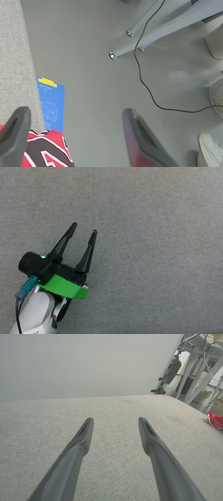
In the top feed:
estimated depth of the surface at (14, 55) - 10.5 in.
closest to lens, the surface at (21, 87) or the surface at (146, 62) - The surface at (21, 87).
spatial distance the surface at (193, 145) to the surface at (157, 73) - 15.1 in.
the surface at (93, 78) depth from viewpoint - 36.6 in.
